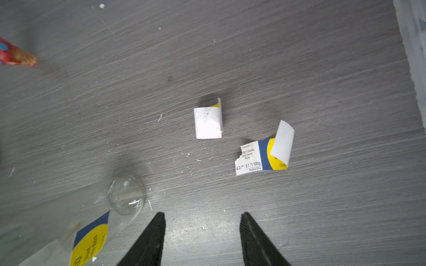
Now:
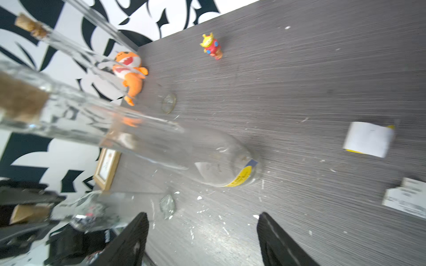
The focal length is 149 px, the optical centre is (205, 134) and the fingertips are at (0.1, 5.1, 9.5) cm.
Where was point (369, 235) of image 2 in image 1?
[238, 203]
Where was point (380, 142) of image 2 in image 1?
[215, 123]
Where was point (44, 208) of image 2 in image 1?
out of view
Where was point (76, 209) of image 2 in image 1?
out of view
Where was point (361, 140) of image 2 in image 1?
[204, 125]
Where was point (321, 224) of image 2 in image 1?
[207, 214]
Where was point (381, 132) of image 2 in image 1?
[213, 113]
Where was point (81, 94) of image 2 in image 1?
out of view
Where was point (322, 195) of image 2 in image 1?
[199, 188]
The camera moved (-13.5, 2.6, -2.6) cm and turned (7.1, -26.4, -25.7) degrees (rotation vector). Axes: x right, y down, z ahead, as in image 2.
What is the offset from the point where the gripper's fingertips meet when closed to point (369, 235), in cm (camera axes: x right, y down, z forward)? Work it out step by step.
Same point in image 1: (238, 203)
Lens distortion: small
Without the rotation = (238, 203) rotated by (-7.1, 26.4, 25.7) degrees = (276, 270)
Disparity in x = 276 − 369 = -93 px
Pixels from centre = 276 − 205 = 71 px
Depth = (focal length × move right − pixels from centre × move ahead) ÷ disparity = (149 × (-13.5) − 71 × (-2.6)) ÷ (-93) = (-2011.5 − (-184.6)) ÷ (-93) = -1826.9 ÷ (-93) = 19.6 cm
Right of the camera ≈ 21.6 cm
Down from the camera ≈ 12.4 cm
From the fingertips = (right, down, depth) − fingertips = (21.6, 12.4, 19.6) − (0.1, 5.1, 9.5) = (21.5, 7.3, 10.1) cm
Would closing now pinch that exact spot? no
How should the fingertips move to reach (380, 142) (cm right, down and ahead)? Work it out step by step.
Same point in image 1: (215, 123)
Lens distortion: small
Without the rotation = (215, 123) rotated by (-7.1, 26.4, 25.7) degrees = (290, 164)
Disparity in x = 290 − 380 = -90 px
Pixels from centre = 290 − 205 = 85 px
Depth = (focal length × move right − pixels from centre × move ahead) ÷ disparity = (149 × (-13.5) − 85 × (-2.6)) ÷ (-90) = (-2011.5 − (-221)) ÷ (-90) = -1790.5 ÷ (-90) = 19.9 cm
Right of the camera = (x − centre x) × depth ÷ focal length = (380 − 205) × 19.9 ÷ 149 = 23.4 cm
Down from the camera = (y − centre y) × depth ÷ focal length = (142 − 134) × 19.9 ÷ 149 = 1.1 cm
From the fingertips = (right, down, depth) − fingertips = (23.4, 1.1, 19.9) − (0.1, 5.1, 9.5) = (23.3, -4.0, 10.4) cm
Would closing now pinch that exact spot? no
